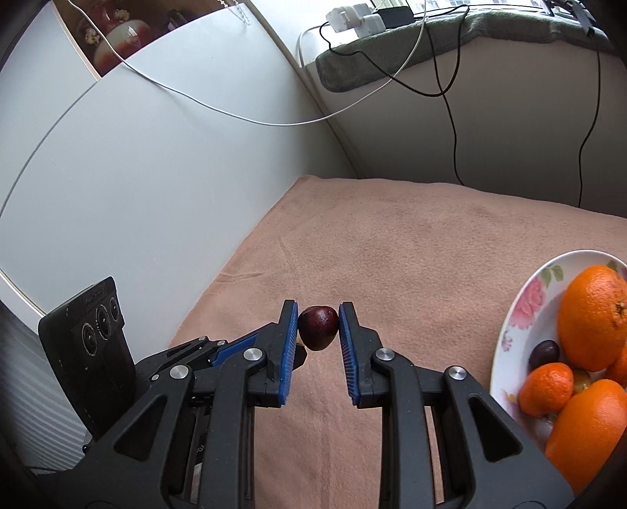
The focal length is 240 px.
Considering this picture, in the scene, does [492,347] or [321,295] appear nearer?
[492,347]

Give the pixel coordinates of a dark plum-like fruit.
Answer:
(544,352)

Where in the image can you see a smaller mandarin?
(547, 388)

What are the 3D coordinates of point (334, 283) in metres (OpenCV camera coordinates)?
(0.021, 0.039, 0.263)

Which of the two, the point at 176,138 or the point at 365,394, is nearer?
the point at 365,394

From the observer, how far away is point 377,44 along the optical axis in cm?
26.0

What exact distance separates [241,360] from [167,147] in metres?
0.332

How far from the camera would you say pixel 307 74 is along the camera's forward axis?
0.390 m

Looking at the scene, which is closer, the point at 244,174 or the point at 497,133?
the point at 497,133

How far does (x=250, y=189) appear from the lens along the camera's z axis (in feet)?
1.290

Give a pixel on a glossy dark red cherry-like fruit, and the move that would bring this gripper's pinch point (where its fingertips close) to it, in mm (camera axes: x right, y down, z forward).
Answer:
[318, 327], offset (1, 4, -11)

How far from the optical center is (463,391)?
0.055 m

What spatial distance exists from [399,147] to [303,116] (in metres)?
0.198

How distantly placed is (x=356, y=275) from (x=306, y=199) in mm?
190

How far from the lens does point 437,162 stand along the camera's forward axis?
376mm

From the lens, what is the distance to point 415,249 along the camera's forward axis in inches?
9.17

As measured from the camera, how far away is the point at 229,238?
385mm

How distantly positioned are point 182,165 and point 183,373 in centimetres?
32.6

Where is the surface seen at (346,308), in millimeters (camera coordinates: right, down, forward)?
(15, 30, 114)

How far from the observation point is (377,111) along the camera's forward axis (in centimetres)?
37.3
